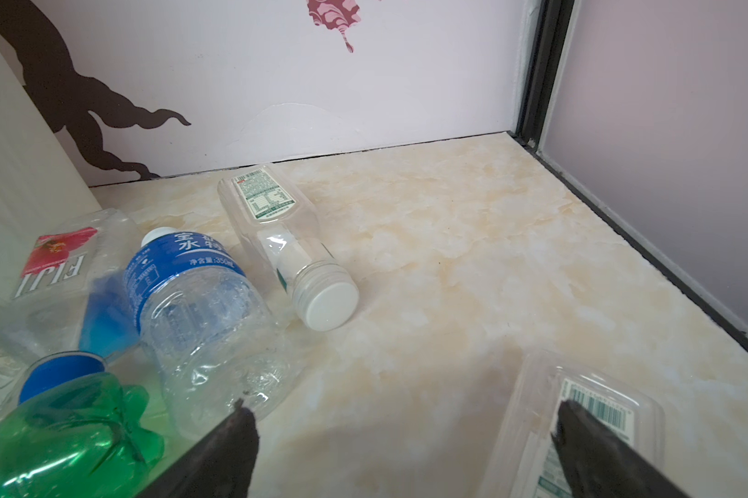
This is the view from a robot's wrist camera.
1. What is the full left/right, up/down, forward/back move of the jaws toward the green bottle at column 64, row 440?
Reaching the green bottle at column 64, row 440 means the fingers travel 5.5 inches left, 1.5 inches down and 0.8 inches forward.
